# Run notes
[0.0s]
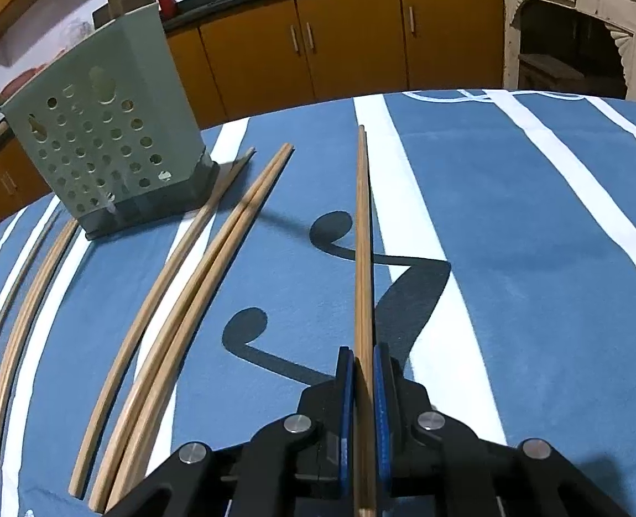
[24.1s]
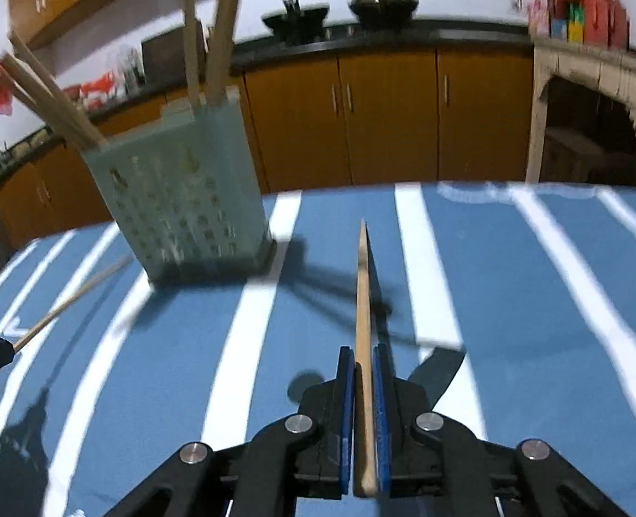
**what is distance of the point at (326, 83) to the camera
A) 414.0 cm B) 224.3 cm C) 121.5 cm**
C)

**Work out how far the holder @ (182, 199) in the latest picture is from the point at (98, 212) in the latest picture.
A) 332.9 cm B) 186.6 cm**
B)

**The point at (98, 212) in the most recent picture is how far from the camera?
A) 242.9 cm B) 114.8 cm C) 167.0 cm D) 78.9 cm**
C)

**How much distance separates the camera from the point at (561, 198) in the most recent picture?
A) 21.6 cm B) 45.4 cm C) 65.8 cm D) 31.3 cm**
D)

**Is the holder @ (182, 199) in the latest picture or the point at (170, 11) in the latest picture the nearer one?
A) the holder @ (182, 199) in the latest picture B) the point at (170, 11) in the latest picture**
A)

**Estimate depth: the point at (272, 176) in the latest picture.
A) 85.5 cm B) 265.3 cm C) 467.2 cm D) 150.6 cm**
D)

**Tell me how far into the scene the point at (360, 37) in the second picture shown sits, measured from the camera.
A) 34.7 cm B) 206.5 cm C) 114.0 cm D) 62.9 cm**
C)

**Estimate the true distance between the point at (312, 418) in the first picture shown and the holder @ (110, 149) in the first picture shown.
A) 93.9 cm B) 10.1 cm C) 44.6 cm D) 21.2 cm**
D)

